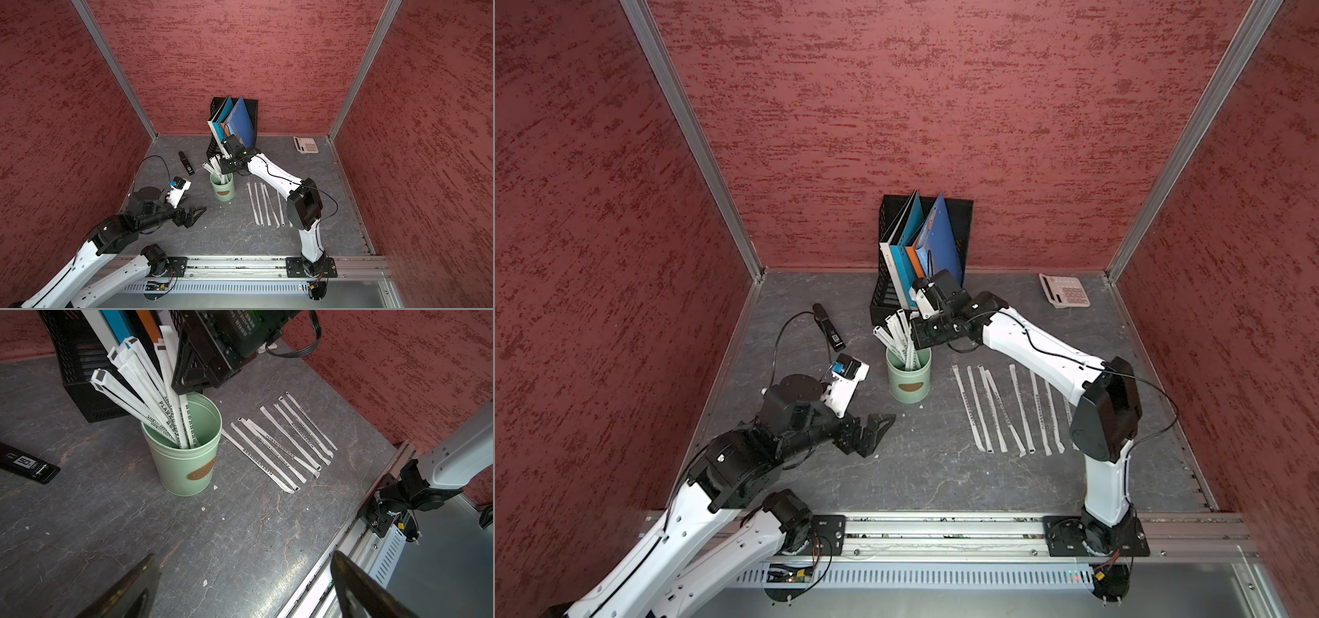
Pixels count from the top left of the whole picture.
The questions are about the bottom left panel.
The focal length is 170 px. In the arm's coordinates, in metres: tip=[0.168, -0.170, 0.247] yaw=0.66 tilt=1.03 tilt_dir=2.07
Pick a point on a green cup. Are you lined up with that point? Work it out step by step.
Green cup: at (184, 469)
Spot straight below the gripper: (209, 568)
Gap right in the picture: about -0.057 m
Gap up in the picture: about 0.115 m
Picture right, in the arm's axes = (cos(yaw), sin(yaw)) = (cos(0.66), sin(0.66)) = (0.790, 0.613)
Picture up, in the arm's axes = (-sin(yaw), cos(yaw)) = (-0.613, 0.790)
Move = gap right * picture right + gap up * picture up = -0.057 * (0.790, 0.613) + 0.115 * (-0.613, 0.790) = (-0.116, 0.056) m
New position = tip + move = (0.168, -0.170) + (-0.116, 0.056) = (0.052, -0.114) m
Length of the move = sqrt((-0.116)^2 + 0.056^2) = 0.129 m
Lined up (within 0.02 m)? 0.129 >= 0.02, so no
